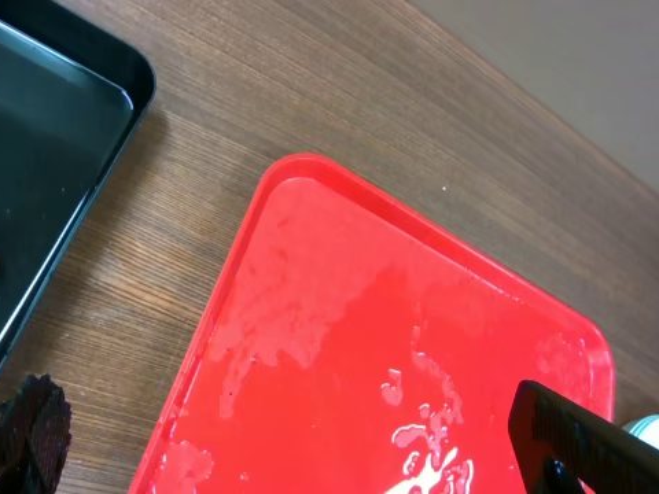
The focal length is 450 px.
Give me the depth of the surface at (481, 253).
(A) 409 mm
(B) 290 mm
A
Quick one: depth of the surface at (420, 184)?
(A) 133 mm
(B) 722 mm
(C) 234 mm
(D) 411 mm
D
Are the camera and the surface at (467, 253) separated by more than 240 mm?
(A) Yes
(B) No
A
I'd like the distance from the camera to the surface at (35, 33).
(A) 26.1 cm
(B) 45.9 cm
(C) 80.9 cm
A
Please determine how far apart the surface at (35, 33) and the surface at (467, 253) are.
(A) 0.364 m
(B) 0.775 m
A
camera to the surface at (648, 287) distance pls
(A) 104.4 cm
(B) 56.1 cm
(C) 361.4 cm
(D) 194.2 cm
B
